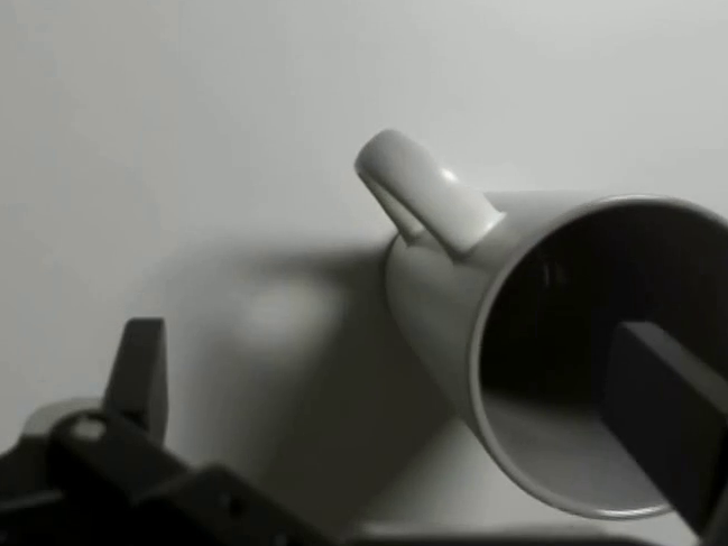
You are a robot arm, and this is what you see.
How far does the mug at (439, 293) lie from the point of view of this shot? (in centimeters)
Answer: about 23.6 centimeters
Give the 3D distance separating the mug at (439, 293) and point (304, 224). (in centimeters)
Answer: about 9.3 centimeters
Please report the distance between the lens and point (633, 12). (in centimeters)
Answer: about 32.6 centimeters
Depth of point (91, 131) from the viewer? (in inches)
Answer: about 11.5 inches
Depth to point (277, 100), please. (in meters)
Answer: about 0.304 meters
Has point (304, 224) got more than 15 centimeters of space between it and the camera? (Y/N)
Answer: Y
